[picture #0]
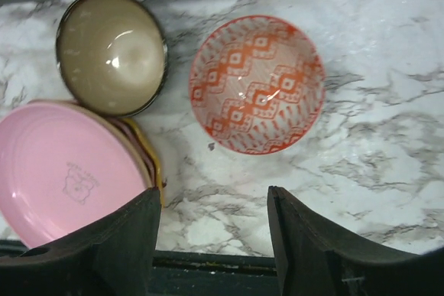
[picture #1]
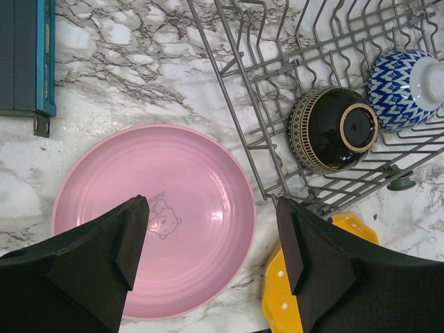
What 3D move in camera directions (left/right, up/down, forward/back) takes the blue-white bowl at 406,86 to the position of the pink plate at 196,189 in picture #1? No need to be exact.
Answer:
left: 10 in, down: 5 in and back: 1 in
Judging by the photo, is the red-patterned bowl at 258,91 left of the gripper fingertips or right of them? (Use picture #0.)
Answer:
right
